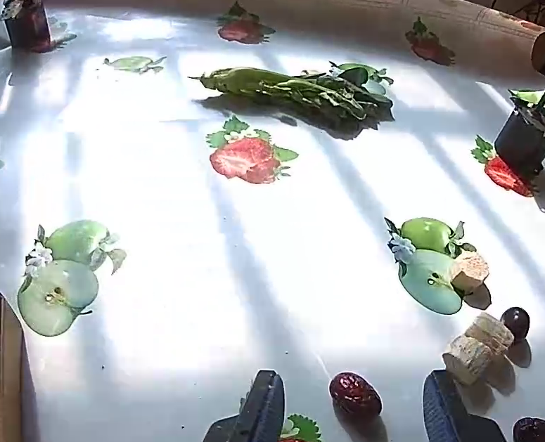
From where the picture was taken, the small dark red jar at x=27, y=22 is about 45.0 cm away.
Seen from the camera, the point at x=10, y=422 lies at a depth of 17.6 cm.
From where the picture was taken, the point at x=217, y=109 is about 40.1 cm away.
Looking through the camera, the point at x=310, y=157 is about 36.7 cm away.
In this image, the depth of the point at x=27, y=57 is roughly 45.8 cm.
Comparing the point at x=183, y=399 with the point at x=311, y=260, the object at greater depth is the point at x=311, y=260.
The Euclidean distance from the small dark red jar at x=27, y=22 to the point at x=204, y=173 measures 36.5 cm.
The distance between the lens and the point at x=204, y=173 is 34.0 cm.
